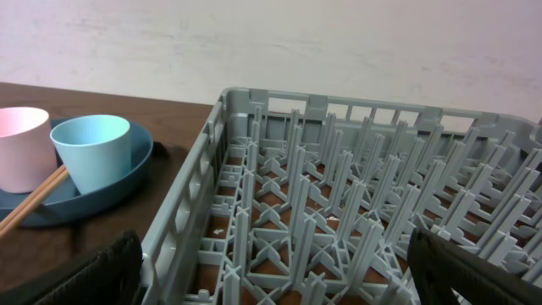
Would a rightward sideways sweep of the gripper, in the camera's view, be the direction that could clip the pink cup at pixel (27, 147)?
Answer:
no
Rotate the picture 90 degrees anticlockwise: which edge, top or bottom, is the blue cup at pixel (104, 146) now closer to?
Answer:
bottom
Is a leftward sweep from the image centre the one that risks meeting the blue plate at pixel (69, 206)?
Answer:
yes
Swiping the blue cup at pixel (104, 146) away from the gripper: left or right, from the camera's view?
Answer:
left
